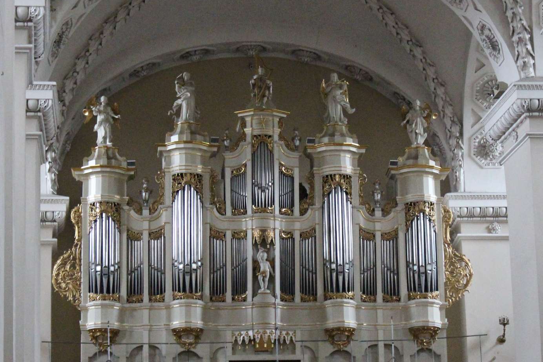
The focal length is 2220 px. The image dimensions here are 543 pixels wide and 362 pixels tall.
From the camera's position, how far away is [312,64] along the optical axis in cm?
3326

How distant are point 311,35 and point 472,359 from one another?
619 centimetres

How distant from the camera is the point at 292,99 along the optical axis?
3290 centimetres

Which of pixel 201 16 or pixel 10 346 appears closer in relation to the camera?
pixel 10 346

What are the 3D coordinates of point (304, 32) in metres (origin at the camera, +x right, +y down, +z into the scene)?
(0.48, -2.18, 32.59)

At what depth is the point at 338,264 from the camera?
28.2 meters

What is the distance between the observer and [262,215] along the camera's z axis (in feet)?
93.5

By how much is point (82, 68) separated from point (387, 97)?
517 cm

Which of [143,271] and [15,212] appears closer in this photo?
[15,212]

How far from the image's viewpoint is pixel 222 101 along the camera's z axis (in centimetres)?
3282

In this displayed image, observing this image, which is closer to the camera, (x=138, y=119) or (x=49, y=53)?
(x=49, y=53)

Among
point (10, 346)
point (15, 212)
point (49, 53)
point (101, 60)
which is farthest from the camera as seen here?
point (101, 60)

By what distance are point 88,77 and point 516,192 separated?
9204 millimetres

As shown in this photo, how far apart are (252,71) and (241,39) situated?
0.60m

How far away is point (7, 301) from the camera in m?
13.4

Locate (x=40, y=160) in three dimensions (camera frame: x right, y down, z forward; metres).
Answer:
(-2.47, -0.22, 23.82)

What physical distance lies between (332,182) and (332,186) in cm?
7

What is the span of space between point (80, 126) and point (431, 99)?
201 inches

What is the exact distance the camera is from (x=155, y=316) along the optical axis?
1091 inches

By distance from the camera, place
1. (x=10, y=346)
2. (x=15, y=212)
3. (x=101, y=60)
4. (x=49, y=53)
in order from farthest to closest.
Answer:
(x=101, y=60)
(x=49, y=53)
(x=15, y=212)
(x=10, y=346)

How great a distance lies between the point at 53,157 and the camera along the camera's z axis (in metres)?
29.5

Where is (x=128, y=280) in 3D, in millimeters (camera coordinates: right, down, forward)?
(-1805, 1253, 28026)

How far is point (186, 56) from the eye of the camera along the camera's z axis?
107 feet
